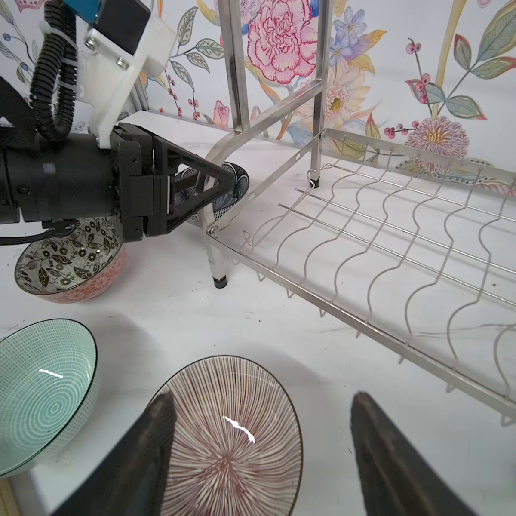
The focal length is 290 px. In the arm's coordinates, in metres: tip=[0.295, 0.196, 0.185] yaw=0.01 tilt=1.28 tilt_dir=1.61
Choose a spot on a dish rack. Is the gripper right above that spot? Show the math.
Dish rack: at (380, 230)
Going straight down, the gripper lands at: (272, 491)
Gap right in the picture ≈ 0.156 m
Gap up in the picture ≈ 0.260 m
Picture right, in the arm's axes = (cos(yaw), sin(yaw)) = (cos(0.01), sin(0.01)) = (1.000, 0.010)
Picture up, in the arm's axes = (-sin(yaw), cos(yaw)) = (-0.010, 1.000)
Move = gap right × picture right + gap up × picture up = 0.156 × (1.000, 0.010) + 0.260 × (-0.010, 1.000) = (0.153, 0.262) m
Target = tip + move = (0.295, 0.196) + (0.153, 0.262) = (0.448, 0.458) m
Distance to move = √(0.153² + 0.262²) = 0.303 m
Lined up (within 0.02 m)? 0.303 ≥ 0.02, so no
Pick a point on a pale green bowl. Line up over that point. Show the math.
Pale green bowl: at (22, 402)
Going straight down, the gripper lands at: (272, 491)
Gap right in the picture ≈ -0.225 m
Gap up in the picture ≈ 0.065 m
Picture right, in the arm's axes = (cos(yaw), sin(yaw)) = (cos(0.01), sin(0.01)) = (1.000, 0.010)
Picture up, in the arm's axes = (-sin(yaw), cos(yaw)) = (-0.010, 1.000)
Move = gap right × picture right + gap up × picture up = -0.225 × (1.000, 0.010) + 0.065 × (-0.010, 1.000) = (-0.226, 0.063) m
Target = tip + move = (0.295, 0.196) + (-0.226, 0.063) = (0.069, 0.259) m
Distance to move = √((-0.226)² + 0.063²) = 0.235 m
Already lined up (within 0.02 m)? 0.235 ≥ 0.02, so no
